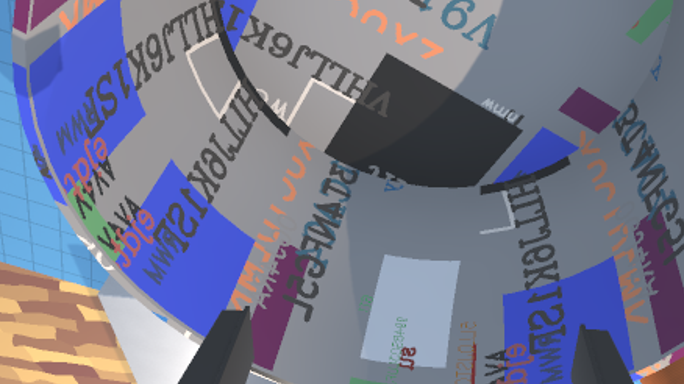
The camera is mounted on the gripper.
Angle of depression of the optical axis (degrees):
49 deg
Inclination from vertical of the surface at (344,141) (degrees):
90 deg
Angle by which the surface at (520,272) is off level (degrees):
85 deg
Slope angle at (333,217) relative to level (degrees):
80 deg
